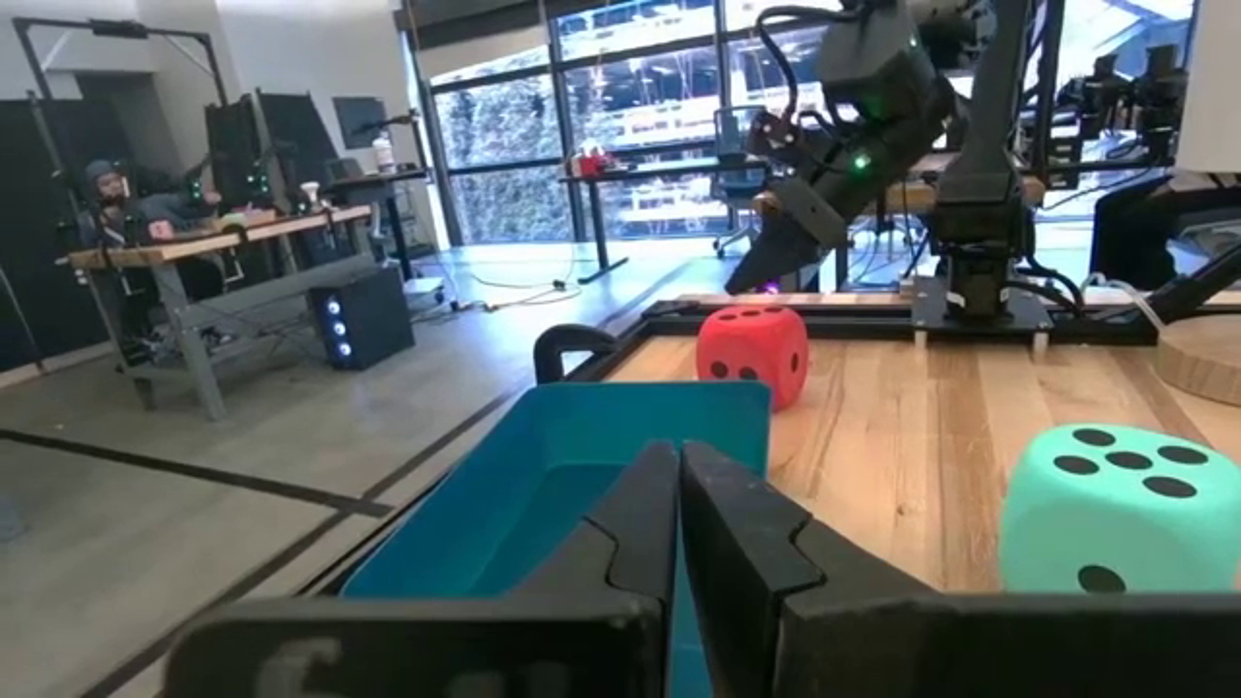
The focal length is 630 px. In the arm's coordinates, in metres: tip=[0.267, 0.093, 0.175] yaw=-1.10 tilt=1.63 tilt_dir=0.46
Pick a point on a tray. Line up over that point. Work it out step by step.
Tray: at (563, 493)
Spot straight below the gripper: below the image
Offset right in the image ≈ -0.076 m
Offset up in the image ≈ 0.312 m
Image right, in the arm's axes = (cos(yaw), sin(yaw)) = (cos(-1.10), sin(-1.10)) = (0.454, -0.891)
Image up, in the arm's axes = (-sin(yaw), cos(yaw)) = (0.891, 0.454)
Move = offset right × image right + offset up × image up = -0.076 × (0.454, -0.891) + 0.312 × (0.891, 0.454) = (0.243, 0.209) m
Target = tip + move = (0.267, 0.093) + (0.243, 0.209) = (0.510, 0.302) m
Distance to move = √(0.243² + 0.209²) = 0.321 m
Lined up before moving (within 0.02 m)? 0.321 ≥ 0.02, so no
